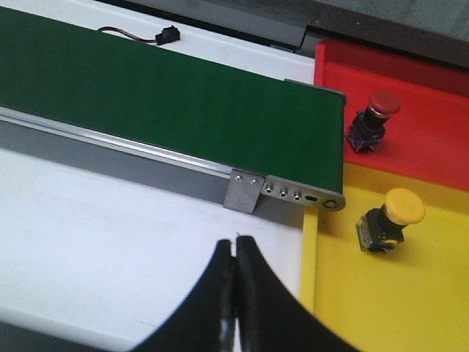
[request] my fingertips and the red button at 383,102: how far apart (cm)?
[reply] around 36.9 centimeters
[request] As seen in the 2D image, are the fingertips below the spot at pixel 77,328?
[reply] no
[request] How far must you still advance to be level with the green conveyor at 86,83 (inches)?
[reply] around 11.6 inches
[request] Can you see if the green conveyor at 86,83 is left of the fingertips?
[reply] yes
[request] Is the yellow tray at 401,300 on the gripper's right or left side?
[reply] right
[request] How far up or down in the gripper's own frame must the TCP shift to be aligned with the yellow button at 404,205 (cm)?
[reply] down: 8.0 centimeters
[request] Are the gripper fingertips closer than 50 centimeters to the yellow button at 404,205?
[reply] yes
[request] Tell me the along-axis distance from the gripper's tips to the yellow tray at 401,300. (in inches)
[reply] around 7.5 inches
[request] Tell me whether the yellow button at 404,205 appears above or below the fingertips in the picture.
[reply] above
